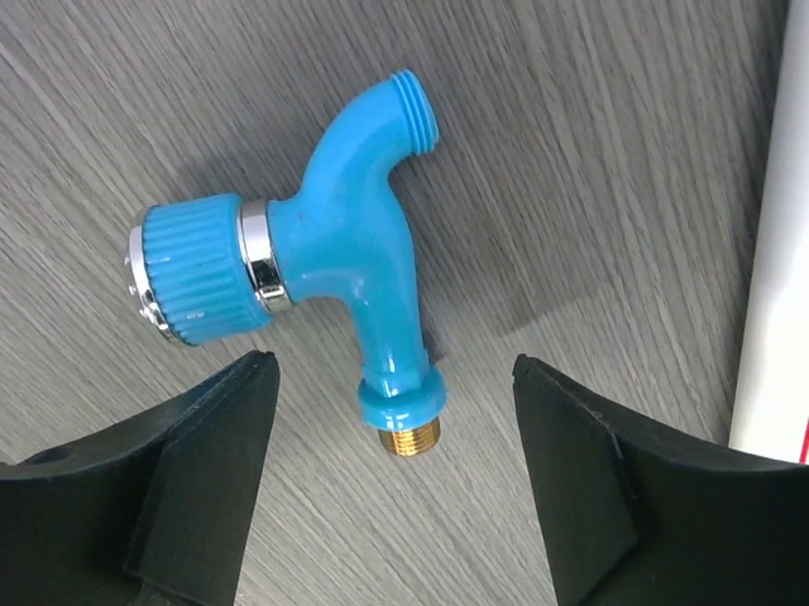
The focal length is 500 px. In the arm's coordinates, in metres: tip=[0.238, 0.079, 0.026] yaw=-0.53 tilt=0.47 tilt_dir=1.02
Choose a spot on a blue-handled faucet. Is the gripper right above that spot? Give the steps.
Blue-handled faucet: at (220, 261)
Going straight down, the gripper lands at: (394, 366)
Error right in the picture ≈ -0.041 m
Error up in the picture ≈ 0.039 m
Picture right, in the arm's axes = (cos(yaw), sin(yaw)) = (cos(-0.53), sin(-0.53)) = (0.863, -0.506)
Picture up, in the arm's axes = (-sin(yaw), cos(yaw)) = (0.506, 0.863)
Move = error right × picture right + error up × picture up = -0.041 × (0.863, -0.506) + 0.039 × (0.506, 0.863) = (-0.016, 0.054) m
New position = tip + move = (0.238, 0.079) + (-0.016, 0.054) = (0.222, 0.133) m
Distance to move = √((-0.016)² + 0.054²) = 0.056 m
Lined up (within 0.02 m)? 0.056 ≥ 0.02, so no
